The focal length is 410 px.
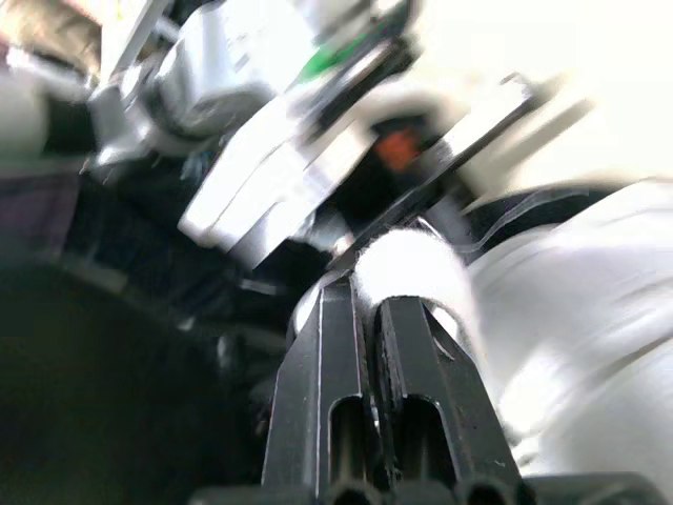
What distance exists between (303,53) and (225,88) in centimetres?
7.3

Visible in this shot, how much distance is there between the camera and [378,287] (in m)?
0.079

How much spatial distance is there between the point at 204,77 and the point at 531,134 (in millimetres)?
164

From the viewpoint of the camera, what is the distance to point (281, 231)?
0.368ft

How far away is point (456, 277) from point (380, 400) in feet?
0.121

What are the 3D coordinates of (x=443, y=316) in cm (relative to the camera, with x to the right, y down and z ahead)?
(2.0, 1.2, 8.1)

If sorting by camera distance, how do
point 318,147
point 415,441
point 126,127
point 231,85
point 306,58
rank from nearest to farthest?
1. point 415,441
2. point 318,147
3. point 306,58
4. point 231,85
5. point 126,127

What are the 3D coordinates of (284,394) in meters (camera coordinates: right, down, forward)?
(-0.008, 0.021, 0.063)

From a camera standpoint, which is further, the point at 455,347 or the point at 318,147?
the point at 318,147

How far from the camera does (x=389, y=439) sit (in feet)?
0.207

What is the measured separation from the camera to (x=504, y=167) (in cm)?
18.3

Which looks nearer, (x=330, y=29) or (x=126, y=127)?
(x=330, y=29)

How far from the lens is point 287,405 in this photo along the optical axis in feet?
0.200

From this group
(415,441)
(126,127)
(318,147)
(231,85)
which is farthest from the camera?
(126,127)

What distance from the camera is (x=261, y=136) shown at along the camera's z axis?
4.32 inches

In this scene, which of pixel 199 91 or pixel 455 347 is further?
pixel 199 91

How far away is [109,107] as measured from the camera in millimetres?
283

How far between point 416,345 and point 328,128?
7.6 cm

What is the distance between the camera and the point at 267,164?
10.8cm

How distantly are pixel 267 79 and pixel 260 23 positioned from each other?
0.072 feet

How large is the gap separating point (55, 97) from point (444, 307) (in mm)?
297

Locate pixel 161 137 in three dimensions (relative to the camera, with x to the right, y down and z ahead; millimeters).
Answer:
(-121, -80, 276)

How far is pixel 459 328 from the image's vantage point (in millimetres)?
83
